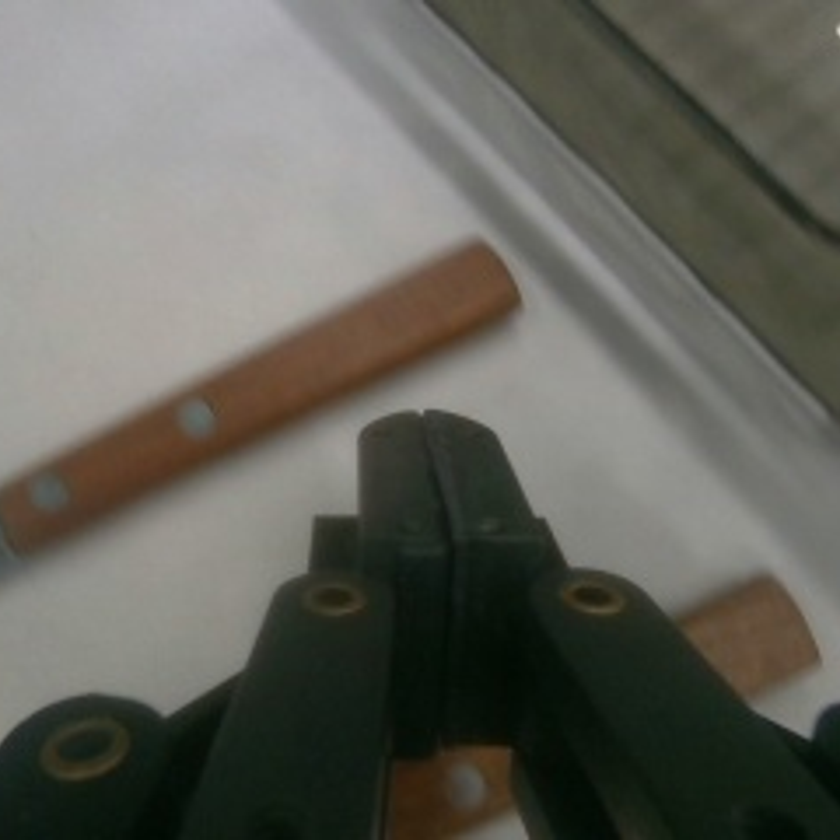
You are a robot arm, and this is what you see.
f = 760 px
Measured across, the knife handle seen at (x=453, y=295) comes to 0.013 m.
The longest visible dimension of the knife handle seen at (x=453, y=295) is 0.097 m.
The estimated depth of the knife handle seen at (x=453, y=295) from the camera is 0.136 m.
